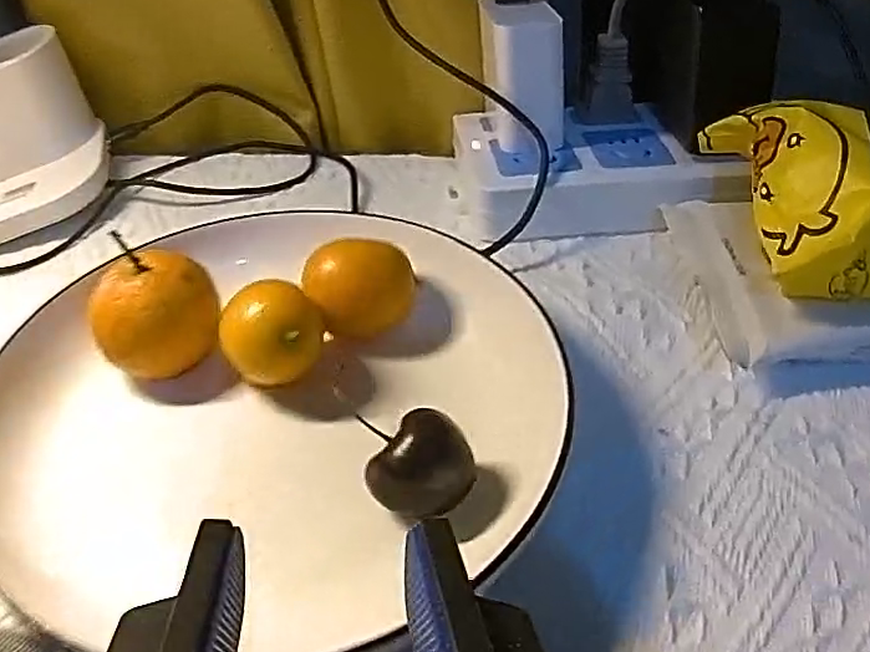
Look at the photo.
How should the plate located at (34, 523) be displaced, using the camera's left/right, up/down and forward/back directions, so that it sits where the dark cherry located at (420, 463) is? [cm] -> right: 10.7 cm, then up: 2.2 cm, then back: 1.5 cm
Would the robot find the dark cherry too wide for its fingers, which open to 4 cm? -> no
